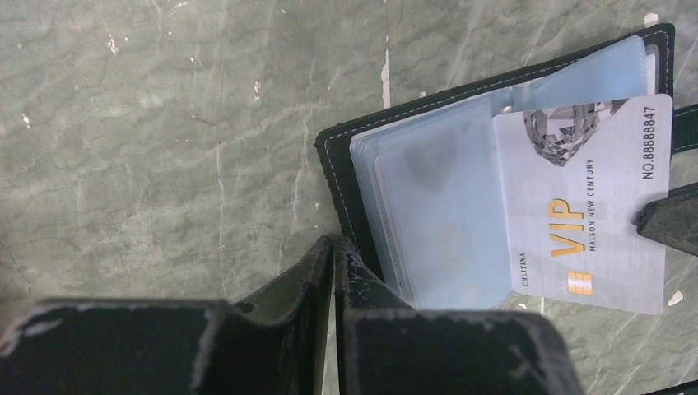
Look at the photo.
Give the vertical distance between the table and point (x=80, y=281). 0 inches
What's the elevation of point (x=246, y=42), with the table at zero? 0 inches
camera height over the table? 5 inches
